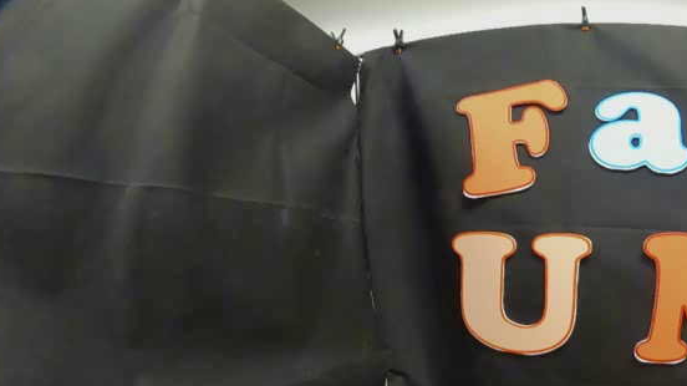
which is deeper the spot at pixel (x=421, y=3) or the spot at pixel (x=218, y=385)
The spot at pixel (x=421, y=3)

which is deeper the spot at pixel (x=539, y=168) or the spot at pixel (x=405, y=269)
The spot at pixel (x=405, y=269)

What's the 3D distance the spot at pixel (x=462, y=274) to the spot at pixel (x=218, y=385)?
About 62.2 centimetres

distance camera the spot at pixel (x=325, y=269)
About 91.0 centimetres

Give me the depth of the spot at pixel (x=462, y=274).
About 90.2 centimetres

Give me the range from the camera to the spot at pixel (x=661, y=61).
About 71.3 centimetres

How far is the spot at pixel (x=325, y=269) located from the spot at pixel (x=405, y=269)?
About 22.6 centimetres

